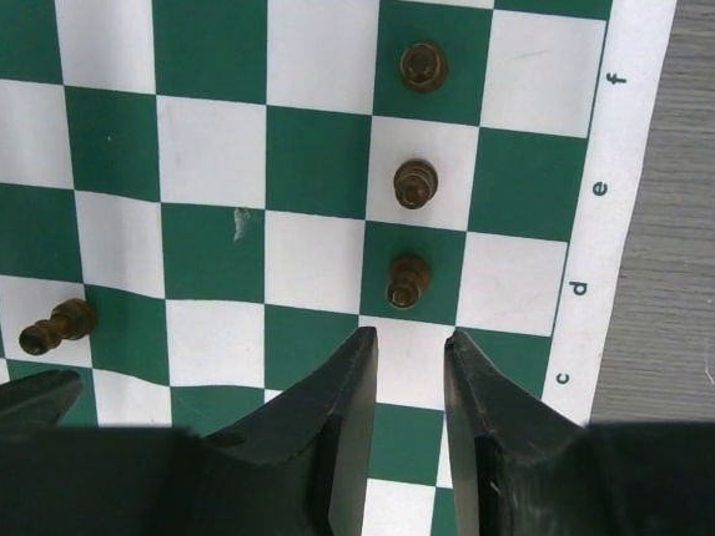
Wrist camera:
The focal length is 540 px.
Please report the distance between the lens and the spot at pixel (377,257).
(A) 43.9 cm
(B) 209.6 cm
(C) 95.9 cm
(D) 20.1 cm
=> (D) 20.1 cm
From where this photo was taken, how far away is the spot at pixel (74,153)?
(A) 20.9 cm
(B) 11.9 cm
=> (A) 20.9 cm
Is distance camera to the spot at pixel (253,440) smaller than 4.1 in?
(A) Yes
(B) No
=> (A) Yes
